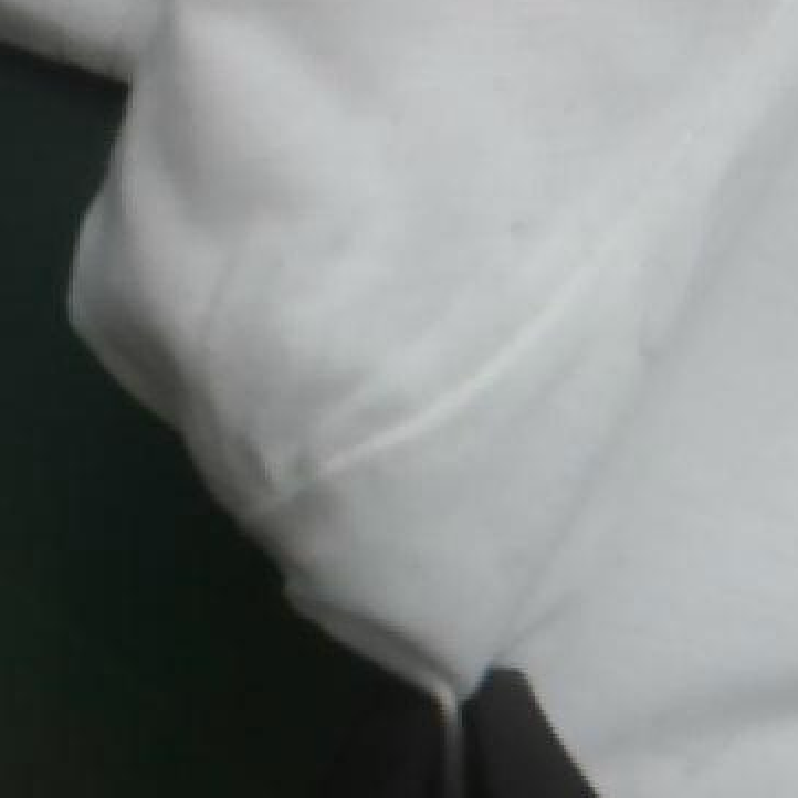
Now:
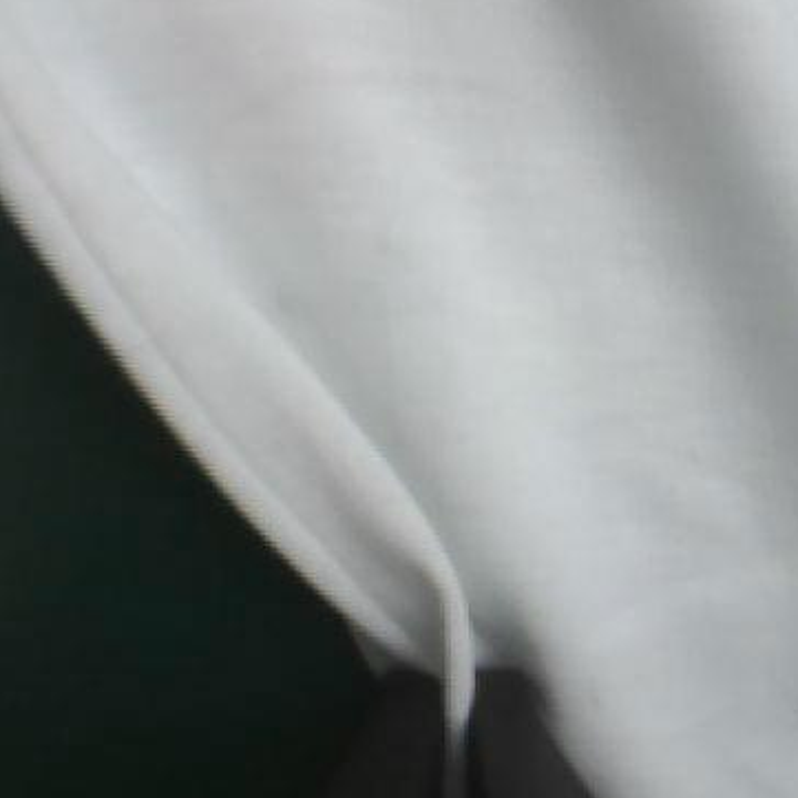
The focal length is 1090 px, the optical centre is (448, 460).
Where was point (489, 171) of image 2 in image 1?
out of view
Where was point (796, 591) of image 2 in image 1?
out of view
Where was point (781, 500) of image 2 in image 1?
out of view
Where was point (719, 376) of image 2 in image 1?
out of view
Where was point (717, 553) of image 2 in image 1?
out of view
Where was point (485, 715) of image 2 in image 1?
on the gripper
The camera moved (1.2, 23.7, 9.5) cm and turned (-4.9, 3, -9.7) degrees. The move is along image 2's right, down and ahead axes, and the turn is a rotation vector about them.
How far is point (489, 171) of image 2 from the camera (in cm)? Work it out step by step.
Same point in image 1: out of view, so can't triangulate
Depth ≈ 10.9 cm
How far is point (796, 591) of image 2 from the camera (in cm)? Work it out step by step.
Same point in image 1: out of view, so can't triangulate
Depth ≈ 12.1 cm
